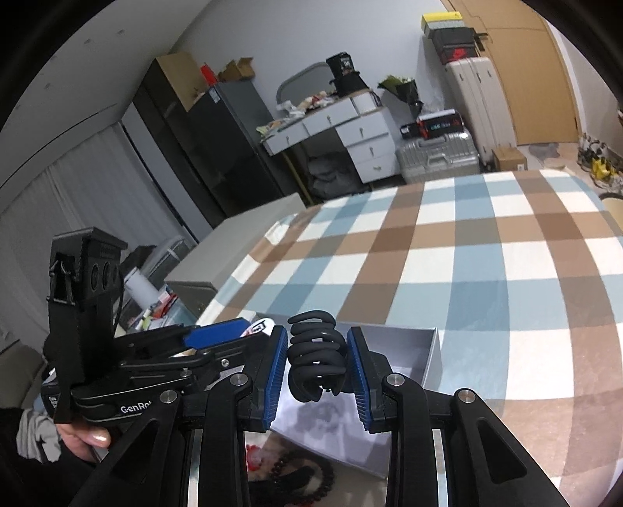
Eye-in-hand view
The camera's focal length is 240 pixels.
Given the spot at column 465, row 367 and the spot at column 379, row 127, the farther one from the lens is the spot at column 379, row 127.
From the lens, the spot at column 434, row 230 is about 12.3in away.
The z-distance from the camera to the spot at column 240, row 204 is 89.3in.
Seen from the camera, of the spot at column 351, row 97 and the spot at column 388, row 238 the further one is the spot at column 351, row 97.
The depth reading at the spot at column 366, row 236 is 15.2in.
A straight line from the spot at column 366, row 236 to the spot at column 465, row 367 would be 10.6in long.
